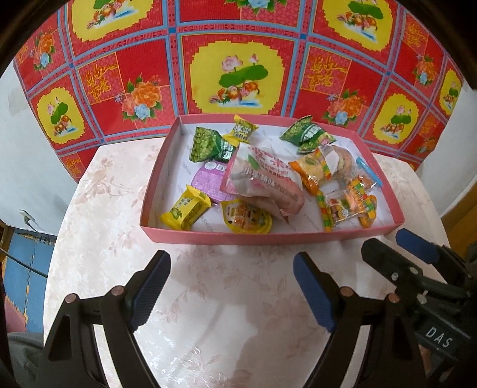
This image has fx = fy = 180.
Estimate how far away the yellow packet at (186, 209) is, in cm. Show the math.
True span ≈ 2.4 cm
Edges: (176, 201), (197, 218)
Span in pixels = √((197 − 176)² + (218 − 201)²) = 27 px
Distance from the camera = focal length × true span / span in pixels = 180 × 2.4 / 27 = 16.0 cm
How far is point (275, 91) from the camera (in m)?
0.20
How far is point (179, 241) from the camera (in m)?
0.15
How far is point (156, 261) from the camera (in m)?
0.09
